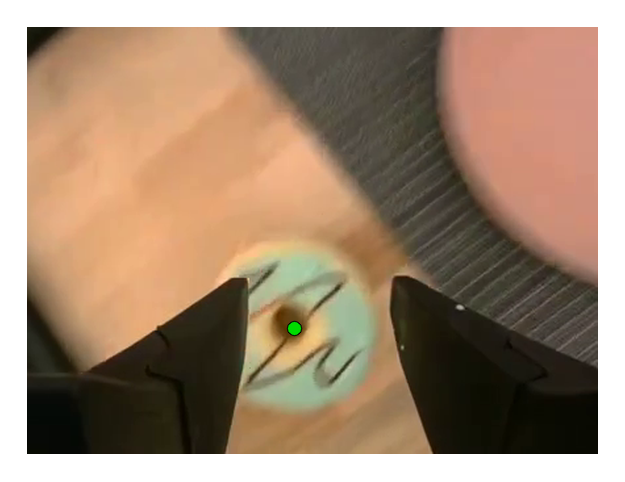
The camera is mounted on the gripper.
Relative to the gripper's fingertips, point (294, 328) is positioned 0.2 inches left, 2.6 inches down and 3.3 inches forward.
